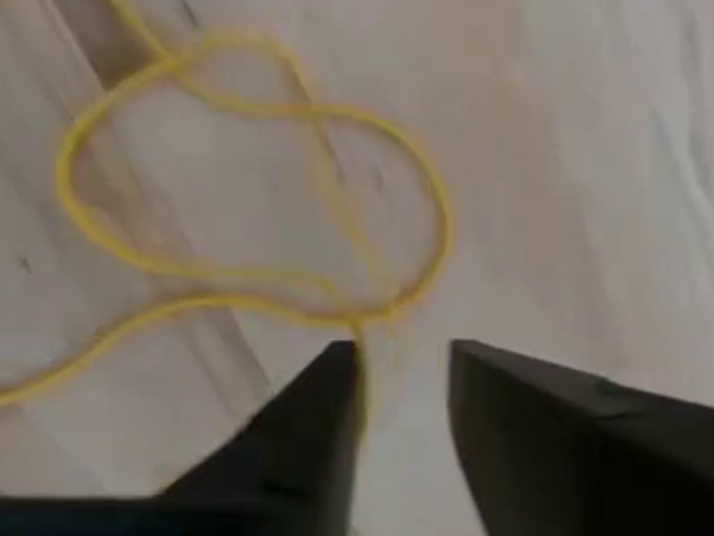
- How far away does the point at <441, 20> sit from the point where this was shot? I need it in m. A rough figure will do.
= 0.14
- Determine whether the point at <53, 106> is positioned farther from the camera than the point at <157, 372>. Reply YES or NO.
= NO
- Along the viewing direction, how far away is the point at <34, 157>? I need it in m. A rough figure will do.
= 0.12
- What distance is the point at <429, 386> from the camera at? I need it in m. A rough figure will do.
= 0.16
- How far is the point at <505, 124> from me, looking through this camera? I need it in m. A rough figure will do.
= 0.15
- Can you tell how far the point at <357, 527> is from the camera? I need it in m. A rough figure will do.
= 0.16
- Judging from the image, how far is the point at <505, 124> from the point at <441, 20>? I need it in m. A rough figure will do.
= 0.03
